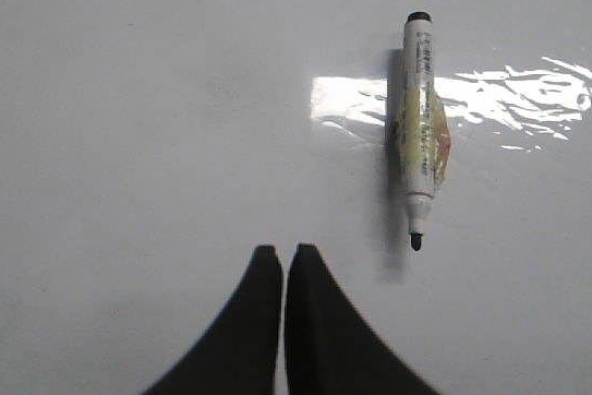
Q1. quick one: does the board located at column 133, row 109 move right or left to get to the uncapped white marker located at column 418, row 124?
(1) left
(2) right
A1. 2

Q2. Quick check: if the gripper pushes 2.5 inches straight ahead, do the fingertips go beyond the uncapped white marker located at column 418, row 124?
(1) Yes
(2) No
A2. 2

